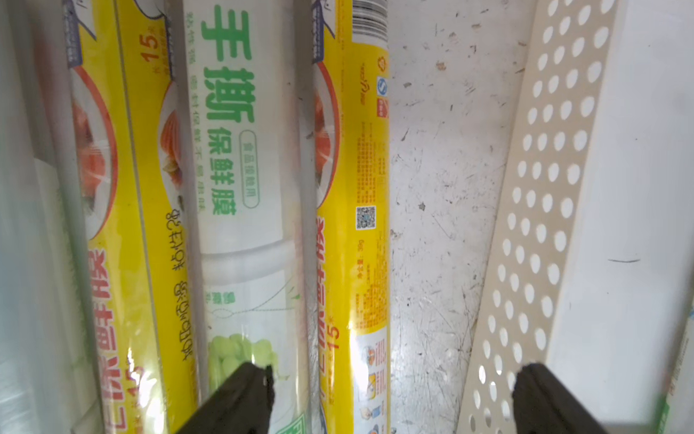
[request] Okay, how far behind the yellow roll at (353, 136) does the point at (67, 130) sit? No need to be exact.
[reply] Approx. 26 millimeters
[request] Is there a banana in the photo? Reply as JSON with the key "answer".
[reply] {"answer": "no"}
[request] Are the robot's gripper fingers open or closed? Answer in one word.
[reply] Open
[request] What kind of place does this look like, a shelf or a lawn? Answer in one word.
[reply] Shelf
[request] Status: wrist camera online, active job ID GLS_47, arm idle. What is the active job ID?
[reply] The job ID is GLS_47.
